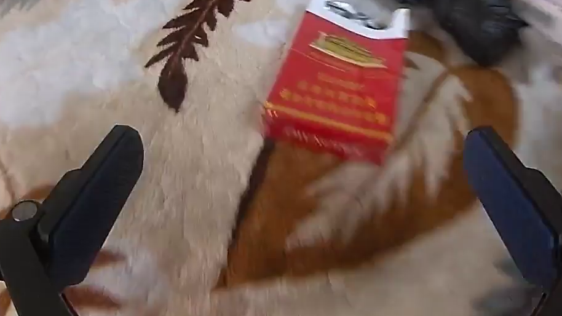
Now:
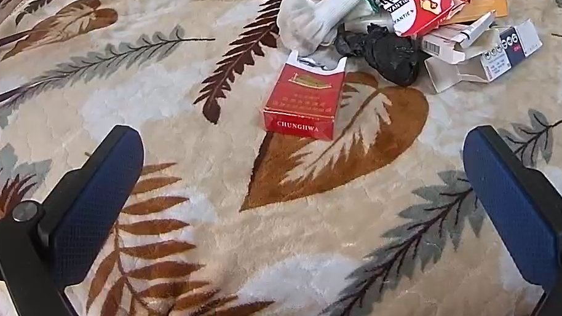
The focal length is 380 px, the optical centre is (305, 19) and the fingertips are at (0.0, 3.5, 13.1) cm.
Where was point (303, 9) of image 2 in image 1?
out of view
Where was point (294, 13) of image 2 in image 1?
out of view
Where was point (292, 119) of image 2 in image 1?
[313, 127]
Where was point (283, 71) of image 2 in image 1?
[301, 24]
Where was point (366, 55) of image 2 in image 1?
[437, 7]
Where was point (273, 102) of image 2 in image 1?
[282, 92]
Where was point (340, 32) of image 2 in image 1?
out of view
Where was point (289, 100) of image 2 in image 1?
[309, 88]
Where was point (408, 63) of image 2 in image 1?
[508, 35]
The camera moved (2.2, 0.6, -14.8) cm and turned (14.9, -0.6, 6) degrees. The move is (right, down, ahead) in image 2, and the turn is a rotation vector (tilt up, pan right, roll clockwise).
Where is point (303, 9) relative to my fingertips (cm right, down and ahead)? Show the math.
In image 1: out of view, so can't triangulate
Depth ≈ 37.0 cm
Right of the camera = (x − centre x) × depth / focal length = (303 − 305) × 37.0 / 380 = -0.2 cm
Down from the camera = (y − centre y) × depth / focal length = (9 − 19) × 37.0 / 380 = -1.0 cm
From the fingertips = (right, down, depth) − fingertips = (-0.2, -1.0, 37.0) − (0.0, 3.5, 13.1) = (-0.2, -4.5, 23.9) cm
Would closing now pinch that exact spot? no
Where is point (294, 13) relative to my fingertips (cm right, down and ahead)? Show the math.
In image 1: out of view, so can't triangulate
Depth ≈ 36.8 cm
Right of the camera = (x − centre x) × depth / focal length = (294 − 305) × 36.8 / 380 = -1.1 cm
Down from the camera = (y − centre y) × depth / focal length = (13 − 19) × 36.8 / 380 = -0.6 cm
From the fingertips = (right, down, depth) − fingertips = (-1.1, -0.6, 36.8) − (0.0, 3.5, 13.1) = (-1.1, -4.1, 23.7) cm
Would closing now pinch that exact spot? no
